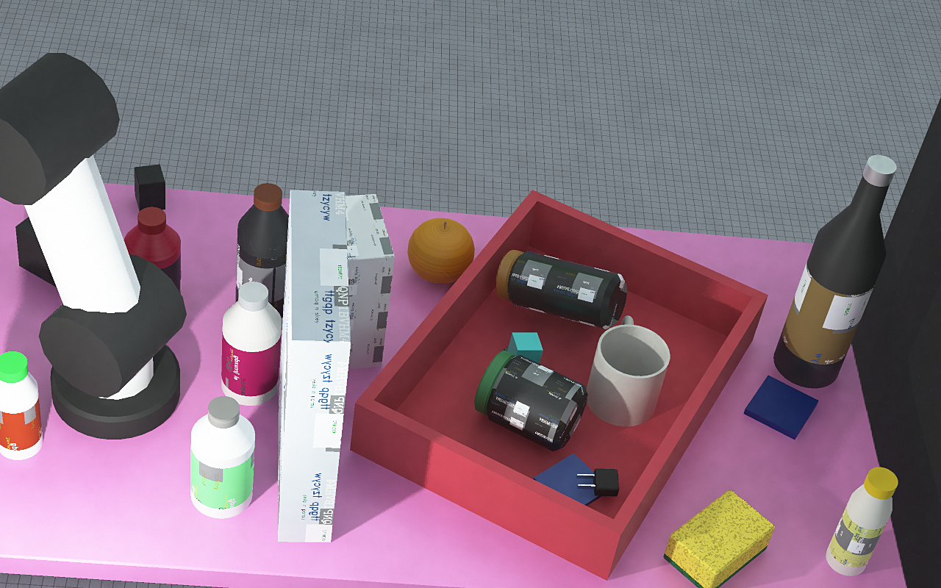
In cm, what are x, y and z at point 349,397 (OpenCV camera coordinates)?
(-13.0, 11.1, 181.9)

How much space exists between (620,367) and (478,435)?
7.40 inches

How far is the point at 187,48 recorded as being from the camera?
3240 millimetres

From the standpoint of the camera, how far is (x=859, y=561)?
67.39 inches

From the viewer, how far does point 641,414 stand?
5.982 ft

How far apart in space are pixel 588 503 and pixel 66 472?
0.531m

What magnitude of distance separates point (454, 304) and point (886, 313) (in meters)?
0.573

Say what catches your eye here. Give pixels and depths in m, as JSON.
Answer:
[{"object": "block", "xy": [149, 187], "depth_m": 1.958}, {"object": "cube", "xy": [526, 345], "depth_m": 1.826}]

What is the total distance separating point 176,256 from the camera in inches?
71.81

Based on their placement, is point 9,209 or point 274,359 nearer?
point 274,359

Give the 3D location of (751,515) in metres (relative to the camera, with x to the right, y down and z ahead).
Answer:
(0.286, 0.225, 1.719)

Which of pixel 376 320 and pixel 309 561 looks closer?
pixel 309 561

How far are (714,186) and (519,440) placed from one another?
1.439m

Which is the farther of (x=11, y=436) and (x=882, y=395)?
(x=882, y=395)

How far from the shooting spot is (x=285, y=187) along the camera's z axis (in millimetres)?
2993

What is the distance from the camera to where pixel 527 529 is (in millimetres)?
1701

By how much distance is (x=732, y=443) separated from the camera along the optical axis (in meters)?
1.837

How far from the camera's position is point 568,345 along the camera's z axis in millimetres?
1908
